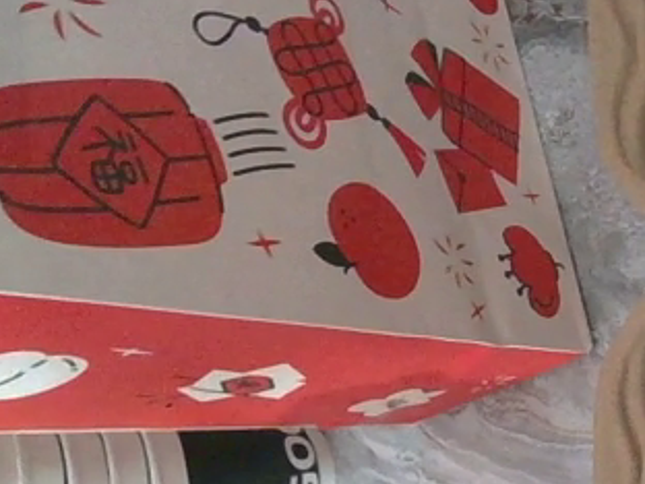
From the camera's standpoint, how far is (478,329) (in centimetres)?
26.4

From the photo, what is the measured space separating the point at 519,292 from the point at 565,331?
0.097ft

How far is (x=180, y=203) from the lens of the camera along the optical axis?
20.5 centimetres

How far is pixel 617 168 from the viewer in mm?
206

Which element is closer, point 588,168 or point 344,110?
point 344,110

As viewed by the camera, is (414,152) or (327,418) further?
(327,418)

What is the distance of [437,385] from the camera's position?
31.0 centimetres

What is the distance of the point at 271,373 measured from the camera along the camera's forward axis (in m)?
0.25

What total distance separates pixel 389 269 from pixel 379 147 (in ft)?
0.14

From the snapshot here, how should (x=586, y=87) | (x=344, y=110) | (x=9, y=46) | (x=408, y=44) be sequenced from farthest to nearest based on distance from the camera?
(x=586, y=87)
(x=408, y=44)
(x=344, y=110)
(x=9, y=46)

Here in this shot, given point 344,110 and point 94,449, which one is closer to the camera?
point 344,110

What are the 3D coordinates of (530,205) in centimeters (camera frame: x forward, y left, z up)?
(31.8, -8.3, 1.5)

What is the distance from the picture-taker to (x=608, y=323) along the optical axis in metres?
0.31

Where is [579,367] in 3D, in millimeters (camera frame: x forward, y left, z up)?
(317, -105, -51)

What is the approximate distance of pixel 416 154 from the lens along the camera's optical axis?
10.79 inches

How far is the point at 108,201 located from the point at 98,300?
0.078 ft

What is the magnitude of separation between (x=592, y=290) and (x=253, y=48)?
166 millimetres

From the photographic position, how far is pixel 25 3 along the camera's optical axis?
0.653 ft

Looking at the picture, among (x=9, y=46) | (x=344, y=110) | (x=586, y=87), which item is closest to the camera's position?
(x=9, y=46)

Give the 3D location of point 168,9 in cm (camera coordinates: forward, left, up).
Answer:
(22.4, 3.8, 5.9)

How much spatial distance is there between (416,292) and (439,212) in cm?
3.6

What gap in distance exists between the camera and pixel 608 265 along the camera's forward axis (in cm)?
31.2

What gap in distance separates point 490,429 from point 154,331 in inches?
7.74
